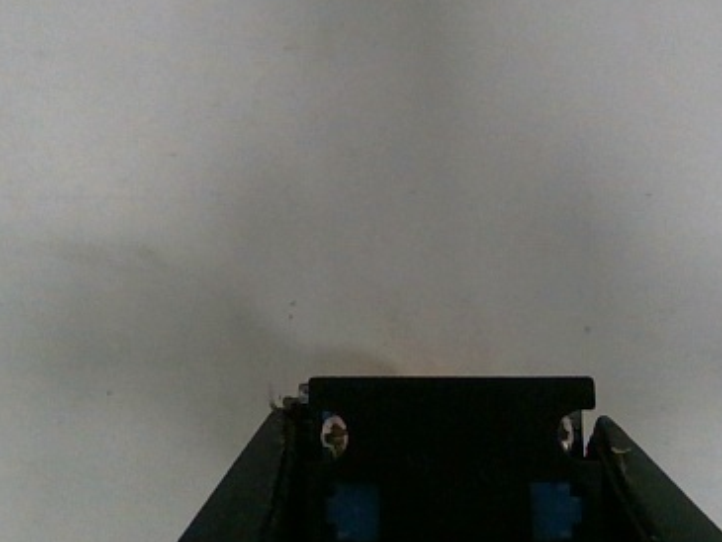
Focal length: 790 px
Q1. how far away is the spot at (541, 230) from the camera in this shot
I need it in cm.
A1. Approximately 17.9 cm.

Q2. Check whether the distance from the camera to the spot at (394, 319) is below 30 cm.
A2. yes

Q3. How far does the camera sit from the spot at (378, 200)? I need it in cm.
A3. Maybe 18.1 cm.

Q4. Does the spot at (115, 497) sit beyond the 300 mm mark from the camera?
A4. no

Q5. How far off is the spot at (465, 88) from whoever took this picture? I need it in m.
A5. The camera is 0.187 m from the spot at (465, 88).

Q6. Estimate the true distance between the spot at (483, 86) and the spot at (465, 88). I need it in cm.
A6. My estimate is 0.4 cm.

